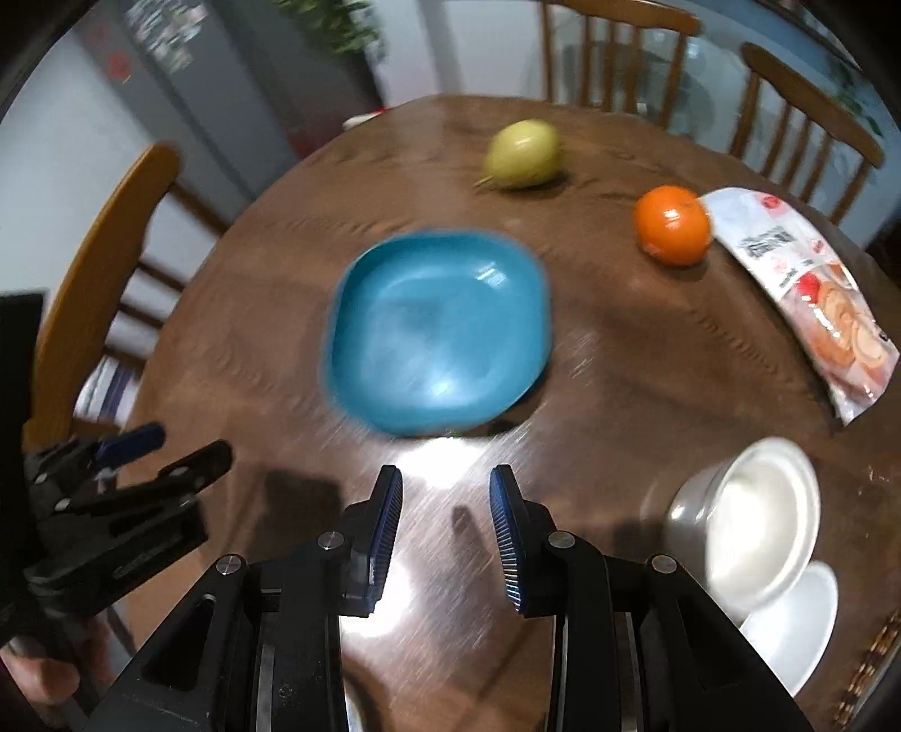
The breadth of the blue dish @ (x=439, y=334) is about 13.5 centimetres.
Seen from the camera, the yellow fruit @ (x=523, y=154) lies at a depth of 21.5 centimetres.
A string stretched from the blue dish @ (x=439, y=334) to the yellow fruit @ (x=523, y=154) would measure 15.5 centimetres.
